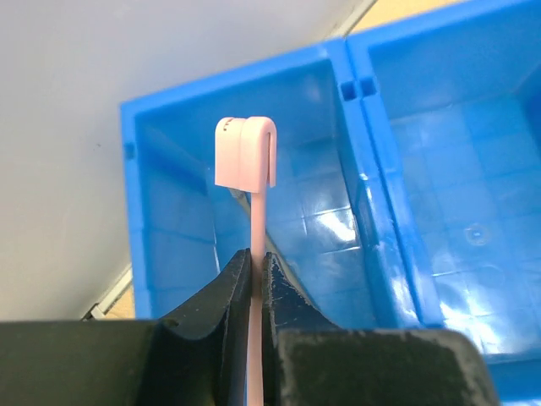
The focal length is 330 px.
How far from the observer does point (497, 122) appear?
0.885 feet

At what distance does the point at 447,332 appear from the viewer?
34 mm

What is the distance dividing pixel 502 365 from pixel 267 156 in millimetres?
237

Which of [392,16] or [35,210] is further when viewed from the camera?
[392,16]

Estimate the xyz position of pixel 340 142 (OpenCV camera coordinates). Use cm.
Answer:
(5.1, -5.0, 26.2)

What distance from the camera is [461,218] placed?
0.857 ft

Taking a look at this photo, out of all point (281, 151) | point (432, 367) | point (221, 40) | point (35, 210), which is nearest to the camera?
point (432, 367)

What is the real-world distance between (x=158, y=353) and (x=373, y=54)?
207 mm

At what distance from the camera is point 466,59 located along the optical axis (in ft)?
0.708

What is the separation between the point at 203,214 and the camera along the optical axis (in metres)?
0.293

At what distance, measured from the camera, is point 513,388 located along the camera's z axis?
20.4cm

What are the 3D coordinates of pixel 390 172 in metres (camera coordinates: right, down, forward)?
(0.060, -0.017, 0.173)

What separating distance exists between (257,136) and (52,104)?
0.145m

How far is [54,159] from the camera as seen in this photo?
21.0 cm

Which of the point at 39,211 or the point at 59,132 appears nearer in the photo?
the point at 59,132

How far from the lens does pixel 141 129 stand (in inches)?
8.72

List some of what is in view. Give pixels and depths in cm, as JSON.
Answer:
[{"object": "pink toothbrush", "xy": [245, 152], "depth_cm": 12.0}]

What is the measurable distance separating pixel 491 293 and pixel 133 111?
0.289m
